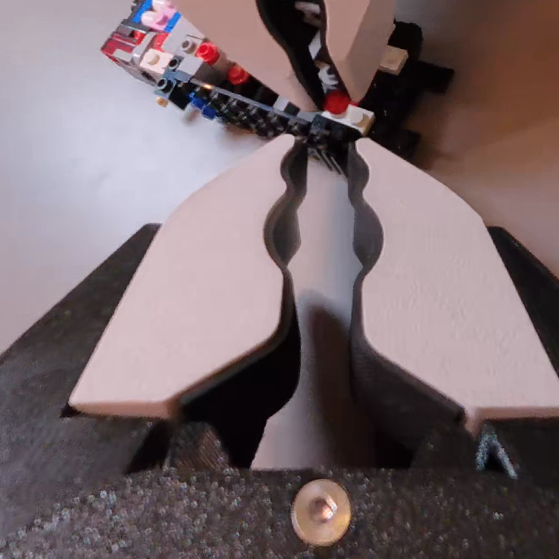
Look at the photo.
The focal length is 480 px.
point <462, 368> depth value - 7.0 cm.
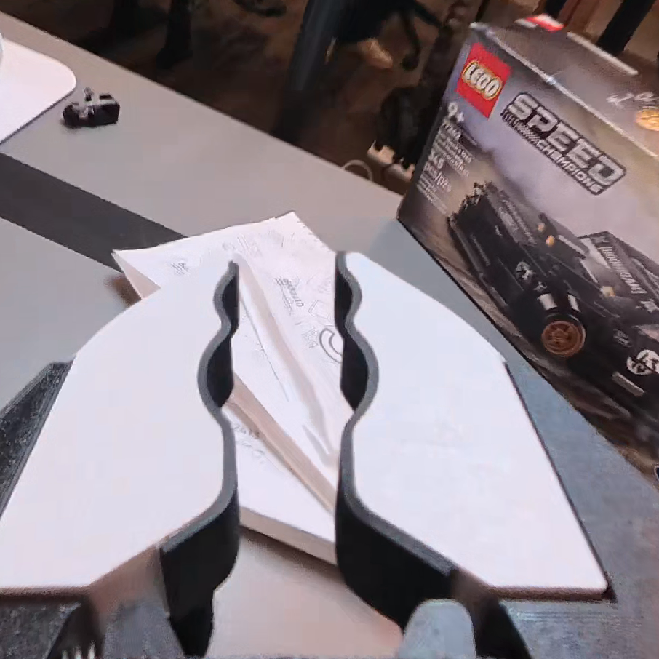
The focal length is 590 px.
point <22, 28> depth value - 42.9 cm.
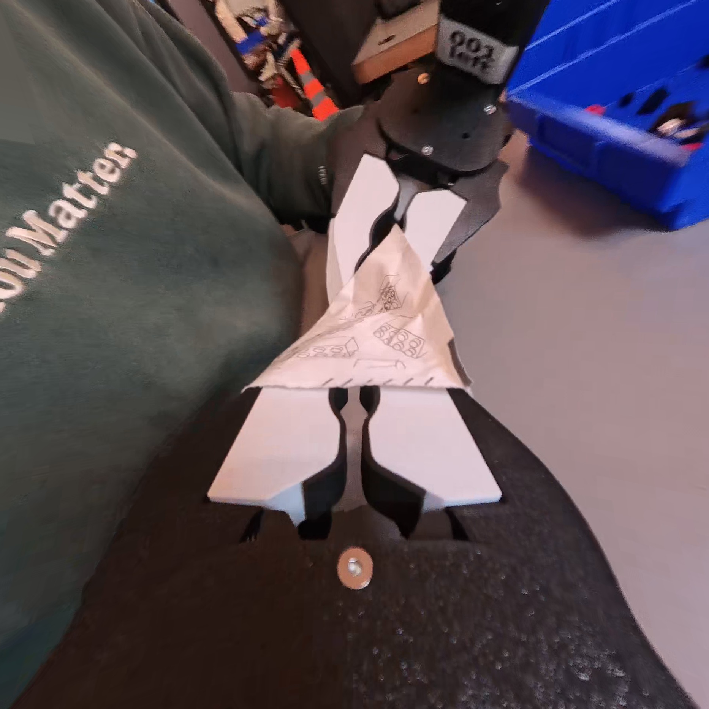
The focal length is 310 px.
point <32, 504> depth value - 13.1 cm.
